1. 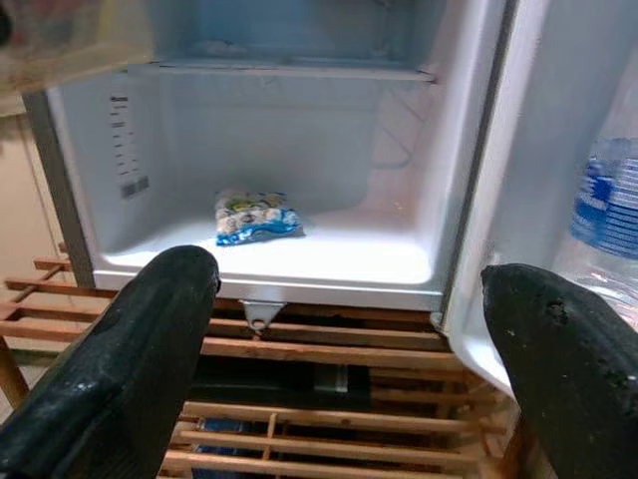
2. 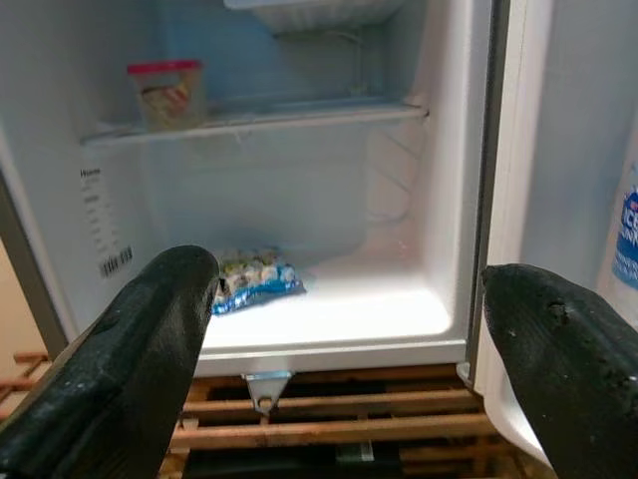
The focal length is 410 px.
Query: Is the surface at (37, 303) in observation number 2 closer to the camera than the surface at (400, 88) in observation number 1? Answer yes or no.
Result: yes
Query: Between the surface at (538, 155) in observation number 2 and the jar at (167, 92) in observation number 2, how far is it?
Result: about 36.0 centimetres
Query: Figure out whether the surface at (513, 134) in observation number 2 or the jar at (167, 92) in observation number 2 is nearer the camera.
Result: the surface at (513, 134) in observation number 2
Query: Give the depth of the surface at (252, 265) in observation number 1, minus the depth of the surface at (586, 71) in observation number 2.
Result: 26.7 centimetres
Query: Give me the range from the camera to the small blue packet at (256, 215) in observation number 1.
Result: about 49.9 centimetres
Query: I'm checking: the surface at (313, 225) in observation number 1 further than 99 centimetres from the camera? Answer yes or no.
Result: no
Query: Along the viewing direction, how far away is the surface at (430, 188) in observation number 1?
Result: about 42.5 centimetres
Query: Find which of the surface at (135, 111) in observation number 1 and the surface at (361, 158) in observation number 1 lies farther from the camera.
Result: the surface at (361, 158) in observation number 1
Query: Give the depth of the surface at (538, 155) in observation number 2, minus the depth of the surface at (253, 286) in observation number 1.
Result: -25.9 centimetres
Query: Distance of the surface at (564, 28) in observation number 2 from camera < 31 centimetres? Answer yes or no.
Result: yes
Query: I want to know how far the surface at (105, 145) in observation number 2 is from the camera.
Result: about 44.3 centimetres
